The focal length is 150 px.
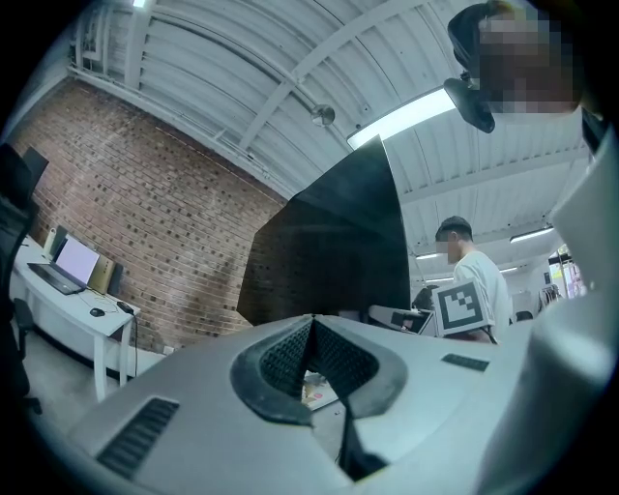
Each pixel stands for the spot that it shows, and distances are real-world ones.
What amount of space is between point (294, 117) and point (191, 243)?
165.6cm

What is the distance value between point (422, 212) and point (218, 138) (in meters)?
3.101

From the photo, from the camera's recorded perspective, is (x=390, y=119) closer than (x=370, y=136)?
Yes

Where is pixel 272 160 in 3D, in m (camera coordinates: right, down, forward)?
(-0.516, -1.182, 1.844)

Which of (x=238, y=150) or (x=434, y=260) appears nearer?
(x=238, y=150)

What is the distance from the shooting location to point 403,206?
6.156 feet

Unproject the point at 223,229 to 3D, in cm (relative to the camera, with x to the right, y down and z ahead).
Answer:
(-88.0, -16.2, 137.9)

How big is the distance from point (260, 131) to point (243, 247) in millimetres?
1421

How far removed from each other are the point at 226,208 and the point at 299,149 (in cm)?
112.5

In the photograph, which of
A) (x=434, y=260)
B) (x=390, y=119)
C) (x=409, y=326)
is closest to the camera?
(x=409, y=326)

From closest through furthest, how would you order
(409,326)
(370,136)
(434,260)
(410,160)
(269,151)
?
(409,326) < (370,136) < (410,160) < (269,151) < (434,260)

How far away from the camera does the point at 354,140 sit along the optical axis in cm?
107.9

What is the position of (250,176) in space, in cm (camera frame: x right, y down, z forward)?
(-73.5, -87.3, 167.5)

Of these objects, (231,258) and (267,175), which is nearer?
(231,258)

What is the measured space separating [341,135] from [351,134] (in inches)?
16.60

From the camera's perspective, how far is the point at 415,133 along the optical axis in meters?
1.109

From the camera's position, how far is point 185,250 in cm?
109.2

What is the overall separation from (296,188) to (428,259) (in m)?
3.884

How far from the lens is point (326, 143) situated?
1.506m

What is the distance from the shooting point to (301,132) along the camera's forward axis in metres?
1.428

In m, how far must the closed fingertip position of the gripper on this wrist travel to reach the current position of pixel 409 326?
0.166

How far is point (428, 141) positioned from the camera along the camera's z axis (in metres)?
1.121

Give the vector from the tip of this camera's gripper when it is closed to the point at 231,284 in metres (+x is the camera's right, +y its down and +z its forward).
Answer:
(-0.783, 0.342, 1.224)

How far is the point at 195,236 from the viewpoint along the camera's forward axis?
46.39 inches

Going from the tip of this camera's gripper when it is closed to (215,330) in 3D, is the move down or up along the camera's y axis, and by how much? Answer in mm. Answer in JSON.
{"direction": "down", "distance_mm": 751}

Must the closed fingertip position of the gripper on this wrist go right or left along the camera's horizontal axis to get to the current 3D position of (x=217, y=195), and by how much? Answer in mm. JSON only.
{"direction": "left", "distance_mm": 991}

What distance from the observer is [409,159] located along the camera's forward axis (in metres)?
1.385
